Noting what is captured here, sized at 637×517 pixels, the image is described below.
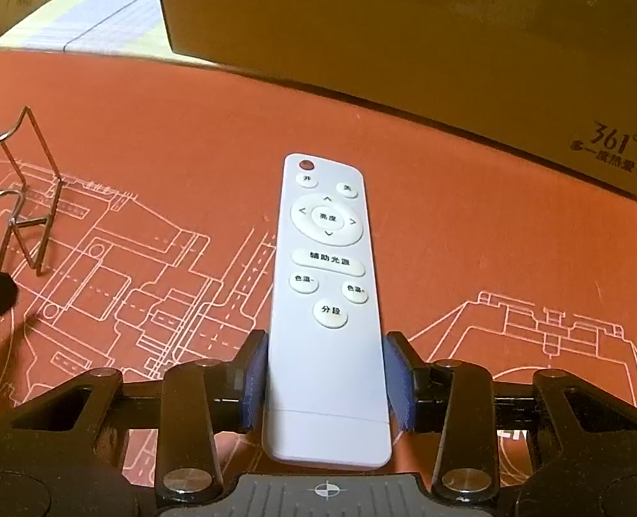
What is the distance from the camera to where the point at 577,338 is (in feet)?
0.559

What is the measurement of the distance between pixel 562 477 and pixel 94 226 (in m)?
0.221

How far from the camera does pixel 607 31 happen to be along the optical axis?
0.537ft

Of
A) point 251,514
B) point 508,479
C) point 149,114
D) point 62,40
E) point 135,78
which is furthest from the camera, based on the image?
point 62,40

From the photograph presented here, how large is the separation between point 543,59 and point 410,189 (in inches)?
3.63

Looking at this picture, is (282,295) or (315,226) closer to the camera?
(282,295)

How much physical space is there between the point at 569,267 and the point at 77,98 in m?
0.324

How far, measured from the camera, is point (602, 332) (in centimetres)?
17.1

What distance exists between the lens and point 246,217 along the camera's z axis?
21.7cm

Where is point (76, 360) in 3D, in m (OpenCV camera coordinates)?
(-0.097, 0.042, 0.170)

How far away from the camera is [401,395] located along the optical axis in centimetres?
11.1

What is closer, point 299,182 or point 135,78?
point 299,182

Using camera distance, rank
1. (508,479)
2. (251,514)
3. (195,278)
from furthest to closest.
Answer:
1. (195,278)
2. (508,479)
3. (251,514)

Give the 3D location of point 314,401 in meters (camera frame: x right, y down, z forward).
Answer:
(-0.001, 0.039, 0.126)

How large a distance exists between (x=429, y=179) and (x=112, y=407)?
19.1 centimetres

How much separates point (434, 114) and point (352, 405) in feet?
0.598

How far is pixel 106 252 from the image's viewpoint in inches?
8.08

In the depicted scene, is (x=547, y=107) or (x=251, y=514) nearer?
(x=251, y=514)

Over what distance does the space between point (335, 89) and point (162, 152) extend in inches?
4.29

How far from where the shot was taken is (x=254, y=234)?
21.1 centimetres

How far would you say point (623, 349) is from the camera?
16.5 centimetres

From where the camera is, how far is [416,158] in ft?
0.795

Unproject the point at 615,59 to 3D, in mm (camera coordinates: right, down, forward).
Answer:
(135, -89, 171)
